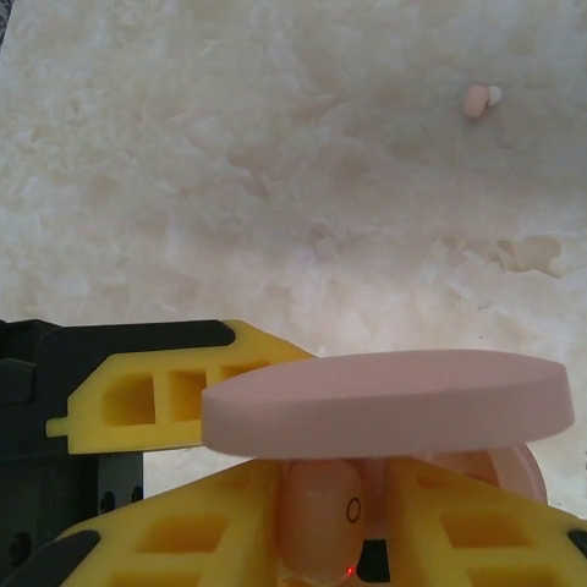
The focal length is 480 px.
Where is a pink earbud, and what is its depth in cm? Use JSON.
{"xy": [317, 515], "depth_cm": 8.0}
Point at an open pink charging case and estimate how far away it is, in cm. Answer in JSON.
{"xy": [388, 402], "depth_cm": 6.1}
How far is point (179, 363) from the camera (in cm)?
10.1
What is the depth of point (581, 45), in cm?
32.2
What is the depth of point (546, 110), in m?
0.324
